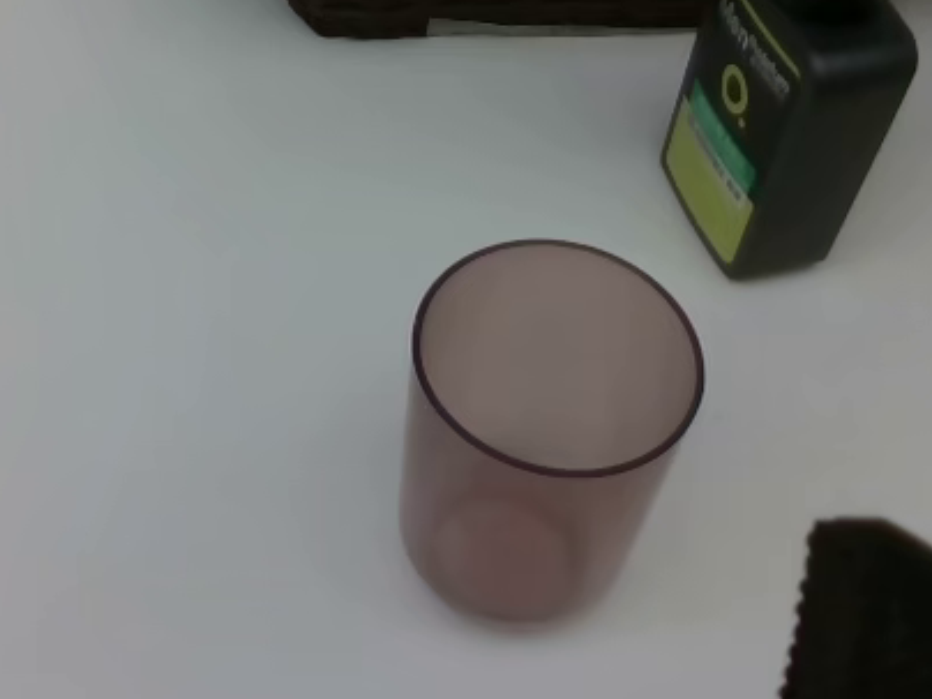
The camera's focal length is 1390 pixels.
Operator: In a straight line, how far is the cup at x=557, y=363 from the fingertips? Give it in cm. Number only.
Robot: 26.4
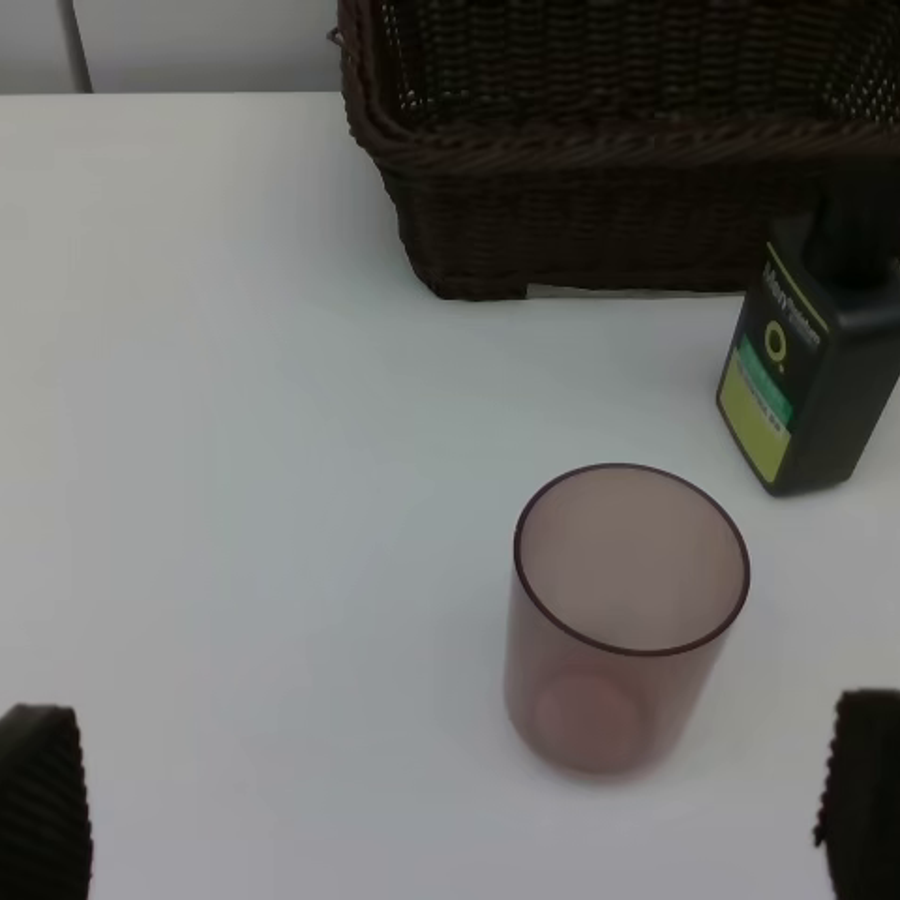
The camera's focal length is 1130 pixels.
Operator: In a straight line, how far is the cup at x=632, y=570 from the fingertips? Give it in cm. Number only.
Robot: 26.6
